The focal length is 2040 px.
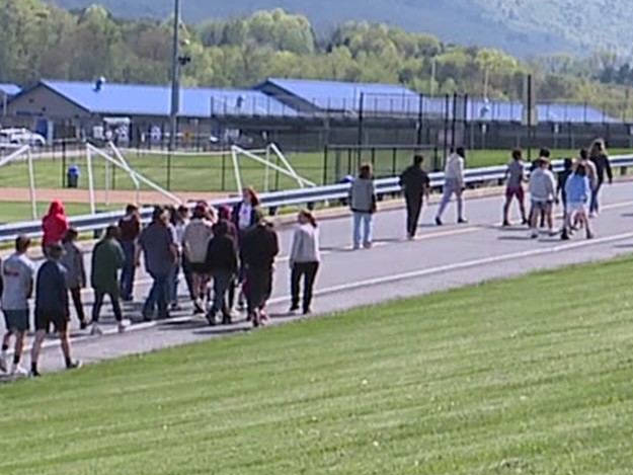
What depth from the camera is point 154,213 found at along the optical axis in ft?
92.1

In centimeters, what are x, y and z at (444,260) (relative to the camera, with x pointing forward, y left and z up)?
(3343, -208, -38)

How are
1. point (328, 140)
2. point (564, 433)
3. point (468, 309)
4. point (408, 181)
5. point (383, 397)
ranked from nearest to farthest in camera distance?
point (564, 433)
point (383, 397)
point (468, 309)
point (408, 181)
point (328, 140)

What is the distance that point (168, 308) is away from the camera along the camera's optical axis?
2735 centimetres

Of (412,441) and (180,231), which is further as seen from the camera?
(180,231)

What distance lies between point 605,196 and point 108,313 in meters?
21.2

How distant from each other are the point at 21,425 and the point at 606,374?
531 centimetres

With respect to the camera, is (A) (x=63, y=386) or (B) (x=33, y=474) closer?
(B) (x=33, y=474)

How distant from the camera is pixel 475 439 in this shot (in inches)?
529

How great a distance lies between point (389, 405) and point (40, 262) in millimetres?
7953

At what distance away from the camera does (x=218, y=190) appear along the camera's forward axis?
2457 inches

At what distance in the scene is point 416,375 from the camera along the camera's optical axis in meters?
18.0

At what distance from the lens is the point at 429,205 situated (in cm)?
4530

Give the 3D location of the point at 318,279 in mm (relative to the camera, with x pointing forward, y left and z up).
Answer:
(31476, -28, -641)

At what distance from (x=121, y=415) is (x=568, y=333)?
4732 mm

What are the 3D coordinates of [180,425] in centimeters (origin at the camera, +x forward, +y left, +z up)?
(1656, 111, -153)

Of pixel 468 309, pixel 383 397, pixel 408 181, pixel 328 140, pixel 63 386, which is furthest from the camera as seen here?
pixel 328 140

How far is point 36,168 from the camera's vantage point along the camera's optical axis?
246ft

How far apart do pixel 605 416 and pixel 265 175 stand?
52756 mm

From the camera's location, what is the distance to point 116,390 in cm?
2030

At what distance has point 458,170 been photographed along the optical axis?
3994 centimetres

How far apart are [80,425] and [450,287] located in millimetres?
12911

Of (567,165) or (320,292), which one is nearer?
(320,292)
